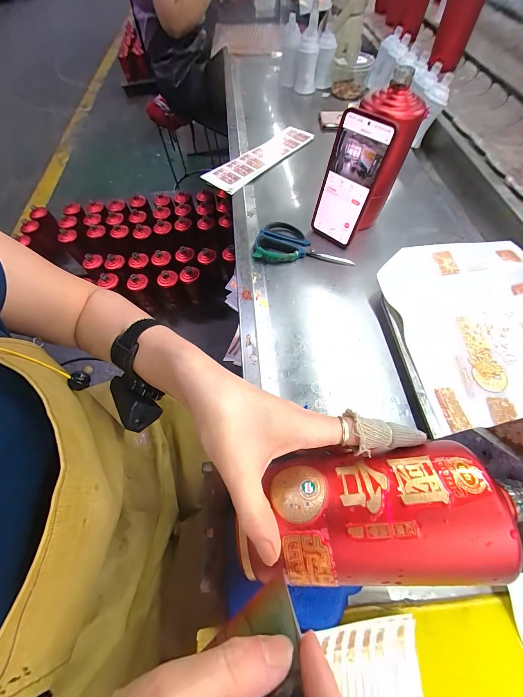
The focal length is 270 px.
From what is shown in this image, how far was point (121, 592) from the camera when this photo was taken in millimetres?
264

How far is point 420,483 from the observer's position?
0.17 meters

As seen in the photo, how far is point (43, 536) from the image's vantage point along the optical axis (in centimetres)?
12.1

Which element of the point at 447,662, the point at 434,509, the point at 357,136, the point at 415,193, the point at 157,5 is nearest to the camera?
the point at 434,509

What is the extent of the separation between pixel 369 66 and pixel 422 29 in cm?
56.8

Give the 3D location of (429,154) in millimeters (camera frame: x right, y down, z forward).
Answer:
(404, -467, 644)

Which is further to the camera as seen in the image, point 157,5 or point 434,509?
point 157,5

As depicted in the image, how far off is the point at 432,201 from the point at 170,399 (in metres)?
0.65

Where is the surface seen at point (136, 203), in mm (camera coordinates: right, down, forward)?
(-593, -683, 1262)

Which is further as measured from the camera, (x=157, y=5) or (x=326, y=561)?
(x=157, y=5)

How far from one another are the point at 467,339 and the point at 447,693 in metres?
0.35

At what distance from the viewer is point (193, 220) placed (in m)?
1.18

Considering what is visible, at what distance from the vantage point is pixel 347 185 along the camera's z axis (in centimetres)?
40.4

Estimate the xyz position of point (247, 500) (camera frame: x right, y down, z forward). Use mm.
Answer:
(-8, 92, 161)

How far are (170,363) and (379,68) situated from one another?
105.4 centimetres

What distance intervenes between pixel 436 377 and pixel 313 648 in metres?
0.30

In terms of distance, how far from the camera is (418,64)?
654mm

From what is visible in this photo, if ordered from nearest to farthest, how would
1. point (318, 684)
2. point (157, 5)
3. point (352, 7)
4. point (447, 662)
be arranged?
point (318, 684)
point (447, 662)
point (352, 7)
point (157, 5)

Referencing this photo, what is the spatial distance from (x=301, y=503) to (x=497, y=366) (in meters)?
0.34

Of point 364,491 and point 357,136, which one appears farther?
point 357,136

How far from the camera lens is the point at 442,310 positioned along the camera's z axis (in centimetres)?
37.7

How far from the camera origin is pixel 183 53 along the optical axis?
41.19 inches

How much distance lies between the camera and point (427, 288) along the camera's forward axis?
387 millimetres
